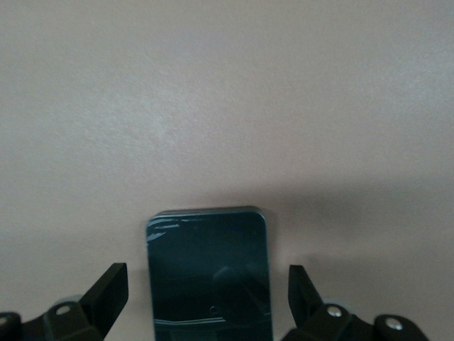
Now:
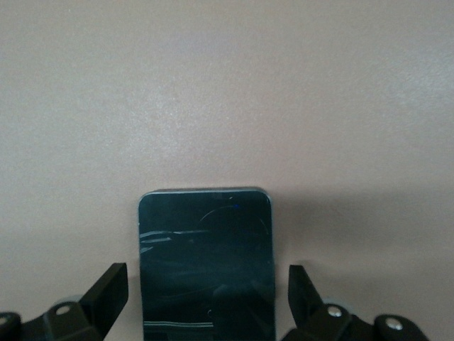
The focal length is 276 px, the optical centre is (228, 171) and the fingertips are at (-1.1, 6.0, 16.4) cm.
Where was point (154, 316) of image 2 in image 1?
[162, 315]
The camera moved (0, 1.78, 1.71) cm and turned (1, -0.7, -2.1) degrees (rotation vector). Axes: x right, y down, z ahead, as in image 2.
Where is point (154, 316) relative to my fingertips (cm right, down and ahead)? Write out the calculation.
Match in image 1: (162, 315)
Lens distortion: small
Without the rotation = (162, 315) rotated by (-1, 0.7, 2.1) degrees = (160, 318)
Shift in x = 160 - 154 = 6 px, too small to triangulate
Estimated depth ~ 14.6 cm
Right of the camera ~ -4.0 cm
Down from the camera ~ 7.8 cm
From the fingertips = (right, down, depth) - fingertips = (-4.0, 7.8, 14.6) - (-1.1, 6.0, 16.4) = (-2.9, 1.8, -1.8) cm
Is that point where the fingertips would close? maybe
